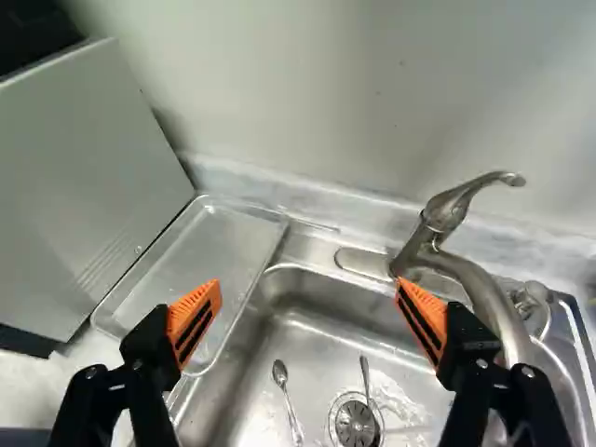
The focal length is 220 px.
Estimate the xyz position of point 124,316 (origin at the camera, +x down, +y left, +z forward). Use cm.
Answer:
(13.9, 30.5, 36.0)

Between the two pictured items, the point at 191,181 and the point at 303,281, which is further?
the point at 191,181

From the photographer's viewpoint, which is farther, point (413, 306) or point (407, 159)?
point (407, 159)

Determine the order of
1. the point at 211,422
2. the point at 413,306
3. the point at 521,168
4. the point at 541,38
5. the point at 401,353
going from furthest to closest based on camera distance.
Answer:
the point at 401,353, the point at 211,422, the point at 521,168, the point at 541,38, the point at 413,306

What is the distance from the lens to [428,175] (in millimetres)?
350

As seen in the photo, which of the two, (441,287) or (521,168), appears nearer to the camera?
(521,168)

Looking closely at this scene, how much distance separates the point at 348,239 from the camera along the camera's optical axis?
17.49 inches

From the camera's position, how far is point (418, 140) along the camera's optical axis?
31.4 cm

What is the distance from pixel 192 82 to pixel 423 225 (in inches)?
16.61

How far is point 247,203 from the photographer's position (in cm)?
48.8

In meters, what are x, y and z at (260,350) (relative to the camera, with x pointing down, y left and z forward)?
(0.259, 0.103, 0.478)

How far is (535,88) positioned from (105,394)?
0.436m

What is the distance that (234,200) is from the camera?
1.617 ft

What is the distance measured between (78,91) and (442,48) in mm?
416

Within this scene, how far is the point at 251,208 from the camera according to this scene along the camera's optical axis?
18.90 inches

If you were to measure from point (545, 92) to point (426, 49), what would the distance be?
13.9 cm

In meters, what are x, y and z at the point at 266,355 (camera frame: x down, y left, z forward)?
(0.274, 0.090, 0.487)

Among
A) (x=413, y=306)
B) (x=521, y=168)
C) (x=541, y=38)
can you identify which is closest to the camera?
(x=413, y=306)

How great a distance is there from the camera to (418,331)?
14.2 cm

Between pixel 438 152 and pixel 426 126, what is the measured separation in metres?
0.045

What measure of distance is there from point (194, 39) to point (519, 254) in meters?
0.616

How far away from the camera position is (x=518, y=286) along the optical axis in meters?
0.379

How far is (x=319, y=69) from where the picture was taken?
0.285 meters
